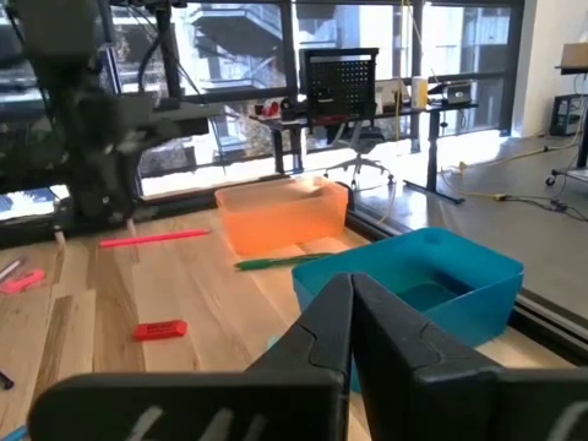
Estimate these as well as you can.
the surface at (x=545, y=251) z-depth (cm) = 227
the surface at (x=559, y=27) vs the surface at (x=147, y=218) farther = surface at (x=559, y=27)
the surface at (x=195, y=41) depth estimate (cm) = 342
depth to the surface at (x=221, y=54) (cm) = 350
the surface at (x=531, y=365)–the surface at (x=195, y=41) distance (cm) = 367
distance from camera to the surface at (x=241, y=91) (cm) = 361
